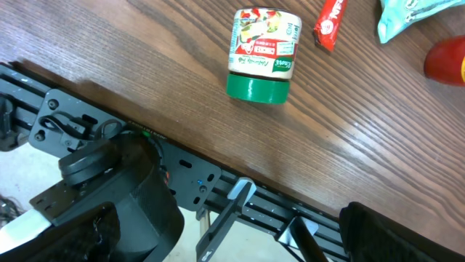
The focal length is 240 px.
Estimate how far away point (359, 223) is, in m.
0.088
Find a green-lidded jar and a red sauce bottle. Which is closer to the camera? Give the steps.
Green-lidded jar: at (267, 28), depth ≈ 20.7 cm
Red sauce bottle: at (445, 61), depth ≈ 28.6 cm
Depths: 20.7 < 28.6
Answer: green-lidded jar
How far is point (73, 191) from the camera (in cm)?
15.2
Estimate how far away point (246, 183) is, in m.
0.298
